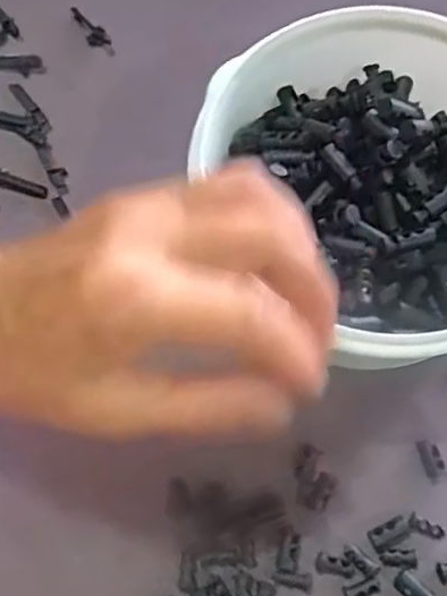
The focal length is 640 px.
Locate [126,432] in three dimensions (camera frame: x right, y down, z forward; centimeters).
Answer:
(-3.2, 4.4, 21.2)

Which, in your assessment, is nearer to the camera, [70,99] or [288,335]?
[288,335]

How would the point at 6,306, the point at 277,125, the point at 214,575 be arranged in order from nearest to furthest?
the point at 6,306, the point at 214,575, the point at 277,125

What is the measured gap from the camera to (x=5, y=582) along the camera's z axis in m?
0.29

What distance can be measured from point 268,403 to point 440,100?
0.20 m

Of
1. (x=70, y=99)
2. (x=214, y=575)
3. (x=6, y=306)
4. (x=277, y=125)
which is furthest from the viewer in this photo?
(x=70, y=99)

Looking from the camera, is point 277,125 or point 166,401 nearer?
point 166,401

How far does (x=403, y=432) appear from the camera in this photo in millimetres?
303

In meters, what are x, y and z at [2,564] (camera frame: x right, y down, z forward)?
(-0.101, 0.123, 0.296)

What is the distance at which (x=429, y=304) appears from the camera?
0.28m

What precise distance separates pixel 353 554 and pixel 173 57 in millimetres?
290

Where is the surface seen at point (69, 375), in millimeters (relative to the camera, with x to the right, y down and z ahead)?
(-46, 24, 197)

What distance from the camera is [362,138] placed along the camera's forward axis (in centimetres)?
30.0

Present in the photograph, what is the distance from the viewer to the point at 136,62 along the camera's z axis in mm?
385

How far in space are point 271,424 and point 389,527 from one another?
0.361ft

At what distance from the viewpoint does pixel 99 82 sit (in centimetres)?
38.7

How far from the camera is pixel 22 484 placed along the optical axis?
307 millimetres

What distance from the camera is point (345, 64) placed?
1.055 feet

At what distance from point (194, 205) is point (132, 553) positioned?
0.568 feet

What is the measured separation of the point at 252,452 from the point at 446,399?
9.9 centimetres

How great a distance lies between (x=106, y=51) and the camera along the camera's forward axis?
0.39 metres

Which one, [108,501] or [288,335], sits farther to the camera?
[108,501]

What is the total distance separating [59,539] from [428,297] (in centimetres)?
20.2
